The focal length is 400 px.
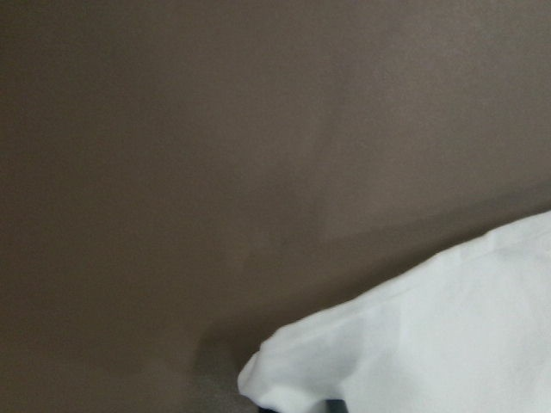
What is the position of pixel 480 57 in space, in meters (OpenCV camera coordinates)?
(0.087, -0.064, 0.169)

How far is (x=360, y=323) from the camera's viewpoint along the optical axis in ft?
0.505

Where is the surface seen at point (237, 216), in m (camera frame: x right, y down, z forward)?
(-0.015, 0.003, 0.151)

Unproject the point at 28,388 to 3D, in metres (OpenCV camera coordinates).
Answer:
(-0.086, 0.063, 0.139)

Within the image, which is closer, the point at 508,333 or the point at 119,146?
the point at 119,146

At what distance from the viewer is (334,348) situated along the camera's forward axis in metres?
0.153

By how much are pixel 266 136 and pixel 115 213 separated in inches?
2.38

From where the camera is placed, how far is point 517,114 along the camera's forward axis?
0.178 metres

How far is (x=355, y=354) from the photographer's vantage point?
155mm

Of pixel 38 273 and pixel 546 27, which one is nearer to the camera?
pixel 38 273

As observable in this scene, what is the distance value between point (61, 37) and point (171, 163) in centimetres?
5.2

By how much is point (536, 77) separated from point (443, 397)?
0.145m

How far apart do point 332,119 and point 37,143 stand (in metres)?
0.104

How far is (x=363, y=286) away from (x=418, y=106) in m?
0.078

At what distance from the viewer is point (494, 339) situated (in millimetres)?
170

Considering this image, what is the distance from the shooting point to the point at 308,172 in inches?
6.13

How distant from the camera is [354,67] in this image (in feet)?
0.509

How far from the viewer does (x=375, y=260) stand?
0.168 m

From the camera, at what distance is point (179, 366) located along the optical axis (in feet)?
0.498

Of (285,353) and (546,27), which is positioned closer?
(285,353)

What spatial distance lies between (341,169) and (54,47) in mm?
108
